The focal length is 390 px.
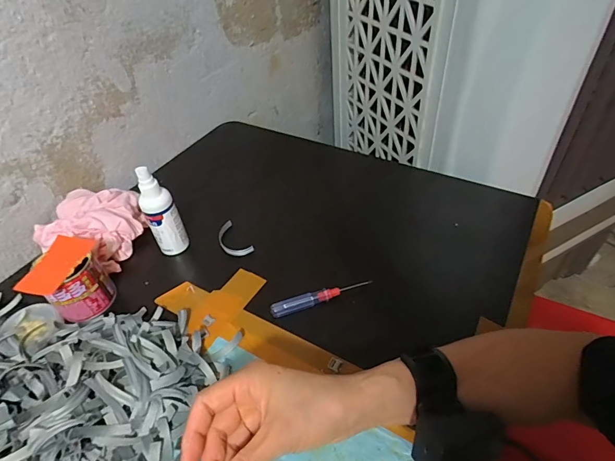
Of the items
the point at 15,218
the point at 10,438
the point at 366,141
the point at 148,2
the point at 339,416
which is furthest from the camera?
the point at 366,141

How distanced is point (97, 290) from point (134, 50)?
366 mm

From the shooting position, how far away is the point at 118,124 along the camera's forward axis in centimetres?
59.6

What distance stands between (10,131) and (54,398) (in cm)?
32.5

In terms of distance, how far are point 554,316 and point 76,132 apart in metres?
0.852

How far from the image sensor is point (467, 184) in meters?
0.599

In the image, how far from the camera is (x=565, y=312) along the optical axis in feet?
2.340

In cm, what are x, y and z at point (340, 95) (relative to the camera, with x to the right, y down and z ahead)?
(8.3, -33.8, 97.0)

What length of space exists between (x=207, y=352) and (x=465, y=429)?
0.857ft

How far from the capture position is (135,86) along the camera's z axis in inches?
23.66

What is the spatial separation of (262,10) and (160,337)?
2.231ft

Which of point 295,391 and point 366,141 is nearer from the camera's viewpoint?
point 295,391

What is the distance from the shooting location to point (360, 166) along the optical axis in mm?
711

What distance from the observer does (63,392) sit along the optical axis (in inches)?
14.41

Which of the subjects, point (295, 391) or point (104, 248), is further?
point (104, 248)

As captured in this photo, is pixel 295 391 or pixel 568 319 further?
pixel 568 319

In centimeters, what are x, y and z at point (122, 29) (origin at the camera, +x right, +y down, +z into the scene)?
(-26.6, -28.9, 55.8)

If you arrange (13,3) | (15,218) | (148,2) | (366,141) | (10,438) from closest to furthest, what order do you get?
(10,438), (13,3), (15,218), (148,2), (366,141)

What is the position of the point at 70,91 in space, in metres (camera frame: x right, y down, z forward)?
(-0.318, -0.187, 0.522)

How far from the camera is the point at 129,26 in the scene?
1.859ft

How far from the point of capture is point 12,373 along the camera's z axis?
398 mm

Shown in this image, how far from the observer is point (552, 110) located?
0.590 meters

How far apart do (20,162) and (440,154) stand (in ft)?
2.171
